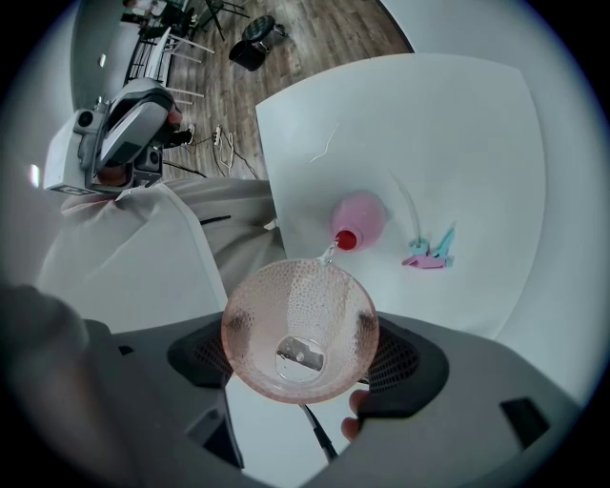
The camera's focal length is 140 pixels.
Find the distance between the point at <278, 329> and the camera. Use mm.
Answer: about 74 millimetres
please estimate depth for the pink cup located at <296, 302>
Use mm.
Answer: about 74 millimetres
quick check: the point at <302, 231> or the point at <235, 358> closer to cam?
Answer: the point at <235, 358>
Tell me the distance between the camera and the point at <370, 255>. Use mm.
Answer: about 282 millimetres
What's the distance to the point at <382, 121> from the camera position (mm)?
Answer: about 187 millimetres
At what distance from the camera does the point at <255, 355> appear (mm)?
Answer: about 69 millimetres
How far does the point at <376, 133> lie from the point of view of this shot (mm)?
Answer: about 200 millimetres
